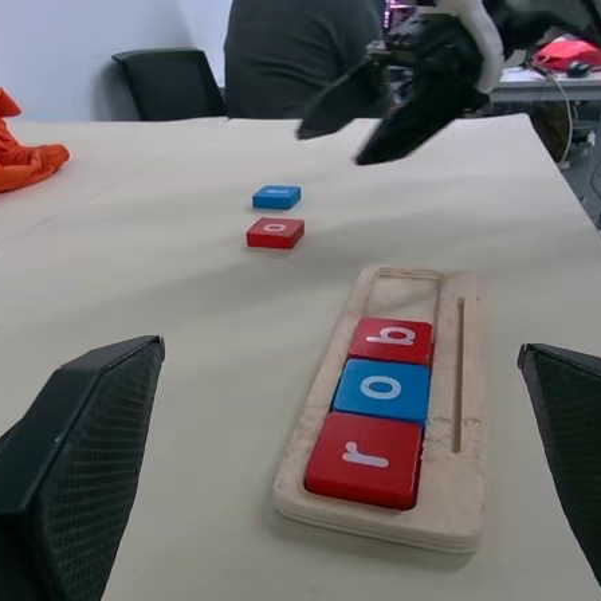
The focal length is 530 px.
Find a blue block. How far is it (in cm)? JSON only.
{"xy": [383, 389], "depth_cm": 18.6}
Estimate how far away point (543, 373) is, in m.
0.10
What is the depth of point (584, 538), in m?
0.08
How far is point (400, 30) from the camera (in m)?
0.31
